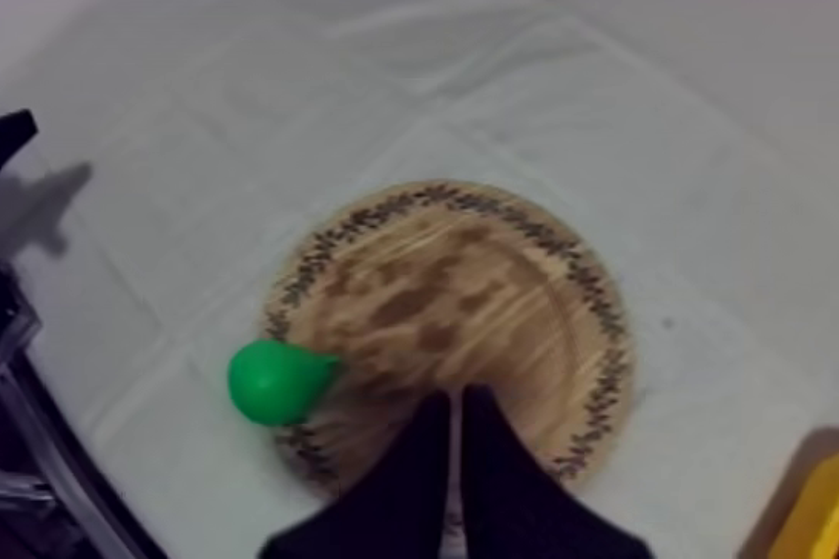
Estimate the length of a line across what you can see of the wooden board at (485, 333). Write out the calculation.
Physical size ≈ 28.0 cm
Edges: (289, 340), (626, 329)
Size in pixels = √((626 - 289)² + (340 - 329)²) = 337 px
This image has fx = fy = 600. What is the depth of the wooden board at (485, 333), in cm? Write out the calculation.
Distance from the camera = focal length · physical size / size in pixels = 600 · 28.0 / 337 = 49.9 cm
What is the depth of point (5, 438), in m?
0.425
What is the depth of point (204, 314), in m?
0.484
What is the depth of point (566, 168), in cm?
55.1
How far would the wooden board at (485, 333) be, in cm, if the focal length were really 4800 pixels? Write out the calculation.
Distance from the camera = focal length · physical size / size in pixels = 4800 · 28.0 / 337 = 398.8 cm
